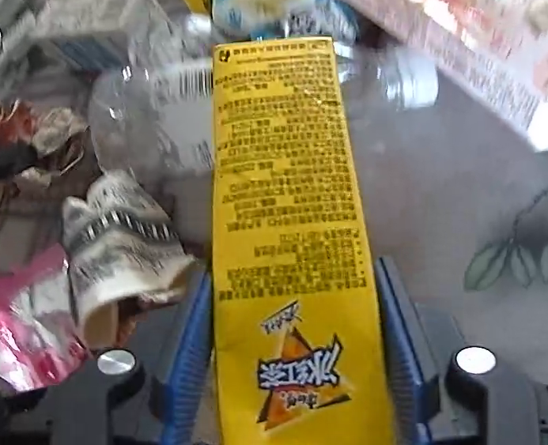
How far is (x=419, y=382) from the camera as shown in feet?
0.260

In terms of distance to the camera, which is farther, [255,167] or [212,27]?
[212,27]

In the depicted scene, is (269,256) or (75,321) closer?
(269,256)

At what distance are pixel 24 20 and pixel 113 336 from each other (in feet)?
1.188

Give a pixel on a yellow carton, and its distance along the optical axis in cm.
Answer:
(292, 277), 10.5 cm

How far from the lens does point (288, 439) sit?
0.092m

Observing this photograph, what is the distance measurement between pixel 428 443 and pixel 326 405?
28 millimetres

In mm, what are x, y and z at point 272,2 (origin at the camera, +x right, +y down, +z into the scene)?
(-2, -119, 245)

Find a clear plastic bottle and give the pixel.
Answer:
(174, 118)

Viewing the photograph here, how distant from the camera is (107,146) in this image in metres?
0.230

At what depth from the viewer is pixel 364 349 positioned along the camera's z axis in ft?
0.324

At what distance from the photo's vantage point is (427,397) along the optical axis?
0.077 m

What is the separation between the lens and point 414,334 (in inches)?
3.57

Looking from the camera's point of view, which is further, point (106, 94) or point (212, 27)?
point (212, 27)

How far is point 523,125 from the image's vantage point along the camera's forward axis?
180 millimetres

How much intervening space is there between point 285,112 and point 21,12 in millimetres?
493

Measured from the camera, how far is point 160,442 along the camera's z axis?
0.232 feet

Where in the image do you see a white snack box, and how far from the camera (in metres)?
[466,24], 0.188 metres

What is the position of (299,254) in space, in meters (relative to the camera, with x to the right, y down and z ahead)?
(0.006, 0.007, 0.107)

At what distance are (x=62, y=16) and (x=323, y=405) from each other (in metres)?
0.338
